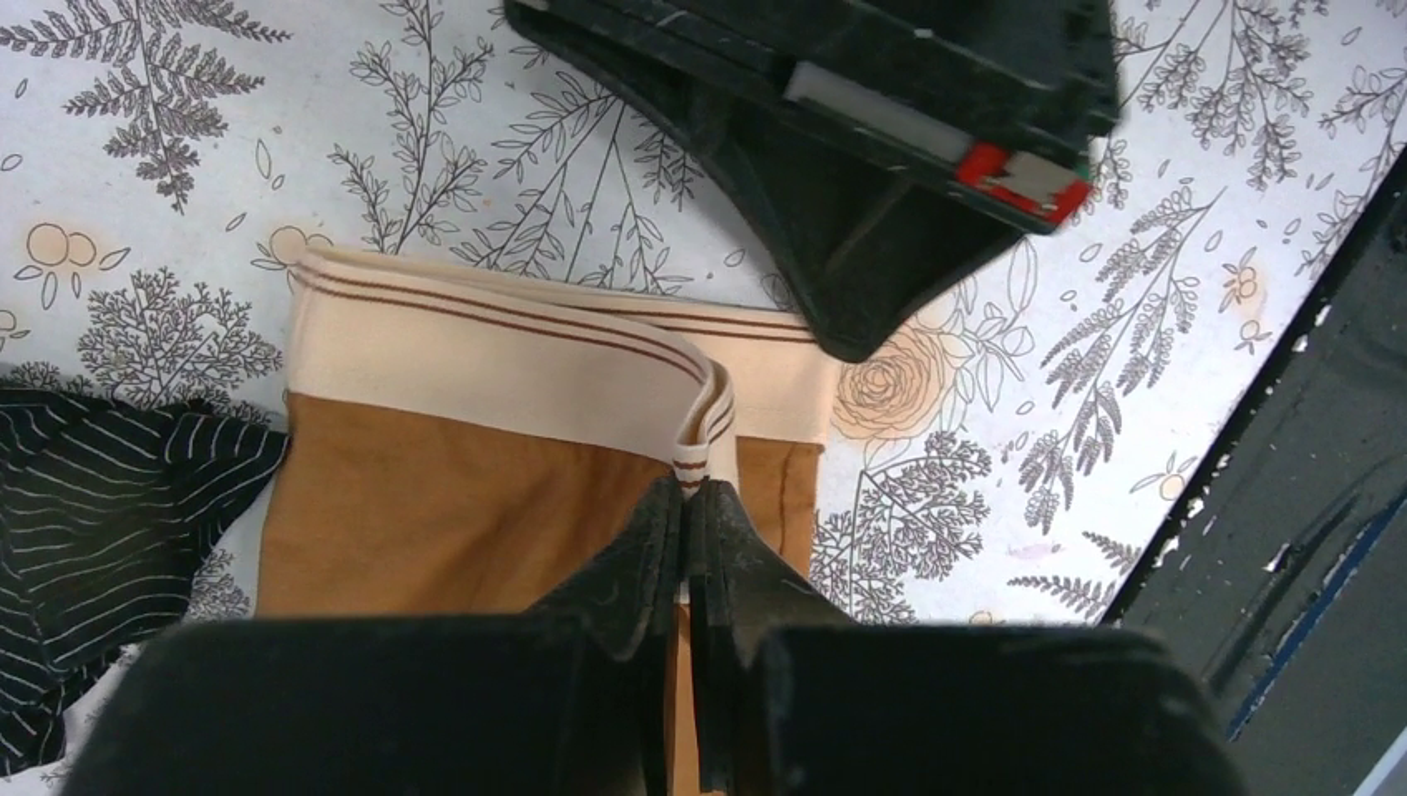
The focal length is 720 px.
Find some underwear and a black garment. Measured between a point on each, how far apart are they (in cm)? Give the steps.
Underwear: pixel (505, 397), depth ≈ 19.6 cm
Black garment: pixel (130, 481), depth ≈ 17.7 cm
Offset across the image ≈ 9.2 cm
Depth offset = 19.6 - 17.7 = 1.9 cm
Straight-line distance = √(offset across the image² + depth offset²) = √(9.2² + 1.9²) = 9.4 cm
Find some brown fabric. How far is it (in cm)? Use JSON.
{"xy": [437, 514], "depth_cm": 20.1}
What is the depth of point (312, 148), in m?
0.181
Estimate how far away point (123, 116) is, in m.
0.176
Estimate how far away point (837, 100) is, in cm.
10.6
